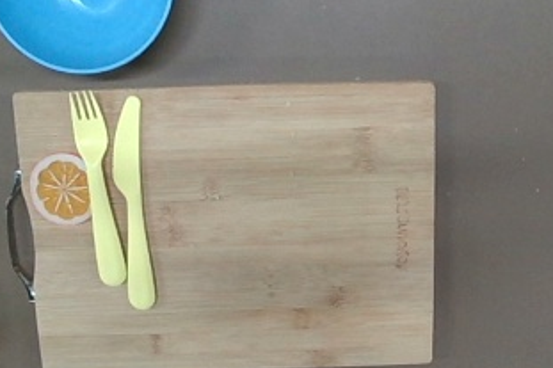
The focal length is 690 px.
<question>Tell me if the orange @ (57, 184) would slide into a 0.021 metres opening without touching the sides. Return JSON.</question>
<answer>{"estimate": false}</answer>
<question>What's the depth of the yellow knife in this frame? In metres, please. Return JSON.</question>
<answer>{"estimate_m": 0.540}</answer>
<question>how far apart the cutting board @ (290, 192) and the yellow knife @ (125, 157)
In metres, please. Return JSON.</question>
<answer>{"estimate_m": 0.133}</answer>
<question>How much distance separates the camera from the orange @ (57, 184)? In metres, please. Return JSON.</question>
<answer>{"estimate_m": 0.544}</answer>
